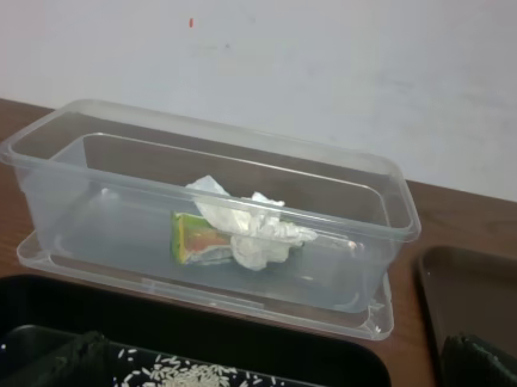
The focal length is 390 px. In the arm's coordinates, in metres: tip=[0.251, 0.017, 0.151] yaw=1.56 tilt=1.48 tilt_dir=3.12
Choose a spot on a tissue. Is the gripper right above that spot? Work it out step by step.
Tissue: at (265, 237)
Spot straight below the gripper: below the image
Offset right in the image: about 0.008 m
Offset up in the image: about 0.181 m
Image right, in the arm's axes = (cos(yaw), sin(yaw)) = (cos(1.56), sin(1.56)) = (0.011, 1.000)
Image up, in the arm's axes = (-sin(yaw), cos(yaw)) = (-1.000, 0.011)
Move = offset right * image right + offset up * image up = 0.008 * (0.011, 1.000) + 0.181 * (-1.000, 0.011) = (-0.181, 0.010) m
New position = tip + move = (0.251, 0.017) + (-0.181, 0.010) = (0.070, 0.027) m
Length of the move = sqrt((-0.181)^2 + 0.010^2) = 0.181 m
Lined up (within 0.02 m)? 0.181 >= 0.02, so no
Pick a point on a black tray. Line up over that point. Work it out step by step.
Black tray: at (29, 311)
Spot straight below the gripper: below the image
Offset right in the image: about -0.151 m
Offset up in the image: about 0.133 m
Image right, in the arm's axes = (cos(yaw), sin(yaw)) = (cos(1.56), sin(1.56)) = (0.011, 1.000)
Image up, in the arm's axes = (-sin(yaw), cos(yaw)) = (-1.000, 0.011)
Move = offset right * image right + offset up * image up = -0.151 * (0.011, 1.000) + 0.133 * (-1.000, 0.011) = (-0.135, -0.150) m
New position = tip + move = (0.251, 0.017) + (-0.135, -0.150) = (0.116, -0.133) m
Length of the move = sqrt((-0.135)^2 + (-0.150)^2) = 0.202 m
Lined up before the move (within 0.02 m)? 0.202 >= 0.02, so no
